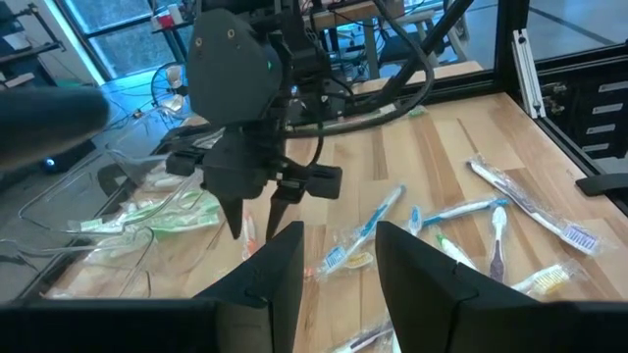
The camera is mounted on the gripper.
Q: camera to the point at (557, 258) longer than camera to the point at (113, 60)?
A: No.
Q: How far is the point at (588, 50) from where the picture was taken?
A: Depth: 57.6 cm.
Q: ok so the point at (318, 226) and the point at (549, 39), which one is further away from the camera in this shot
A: The point at (549, 39) is further.
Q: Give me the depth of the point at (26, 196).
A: 279.2 cm, roughly.
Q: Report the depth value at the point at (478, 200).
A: It's 38.6 cm away.
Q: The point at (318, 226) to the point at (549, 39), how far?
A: My estimate is 330.4 cm.
